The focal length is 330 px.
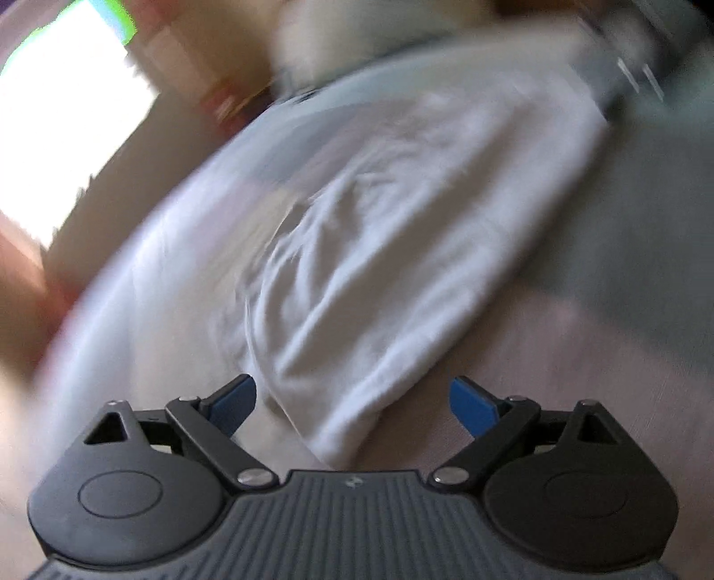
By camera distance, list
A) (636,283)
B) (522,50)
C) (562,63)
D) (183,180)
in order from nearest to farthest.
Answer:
(636,283), (562,63), (522,50), (183,180)

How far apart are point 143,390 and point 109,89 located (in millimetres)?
2450

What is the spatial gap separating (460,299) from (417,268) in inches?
1.93

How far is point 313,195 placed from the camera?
39.9 cm

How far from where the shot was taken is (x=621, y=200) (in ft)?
0.554

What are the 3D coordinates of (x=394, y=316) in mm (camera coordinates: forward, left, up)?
(225, -28, -11)

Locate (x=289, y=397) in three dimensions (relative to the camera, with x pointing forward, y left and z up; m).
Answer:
(0.232, 0.046, -0.070)

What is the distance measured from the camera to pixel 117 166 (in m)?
1.725

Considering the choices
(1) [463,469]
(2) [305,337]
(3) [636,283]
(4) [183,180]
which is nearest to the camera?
(1) [463,469]

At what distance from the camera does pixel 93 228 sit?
1.767 m

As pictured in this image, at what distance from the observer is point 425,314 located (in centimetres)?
21.0

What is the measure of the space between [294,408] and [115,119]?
8.360 ft

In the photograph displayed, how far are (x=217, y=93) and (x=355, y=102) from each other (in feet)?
6.072

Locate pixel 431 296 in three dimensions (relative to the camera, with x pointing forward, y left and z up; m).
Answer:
(0.217, -0.052, 0.003)

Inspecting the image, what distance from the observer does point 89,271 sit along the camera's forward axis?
1847 mm

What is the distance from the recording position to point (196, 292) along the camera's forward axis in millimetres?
423

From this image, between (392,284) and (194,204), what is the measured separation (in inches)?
28.12

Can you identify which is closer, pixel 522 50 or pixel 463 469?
pixel 463 469

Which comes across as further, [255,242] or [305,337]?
[255,242]

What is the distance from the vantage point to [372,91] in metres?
0.558

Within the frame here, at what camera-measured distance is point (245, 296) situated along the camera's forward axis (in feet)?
1.134

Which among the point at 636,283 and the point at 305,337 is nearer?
the point at 636,283

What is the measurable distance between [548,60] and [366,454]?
0.543m
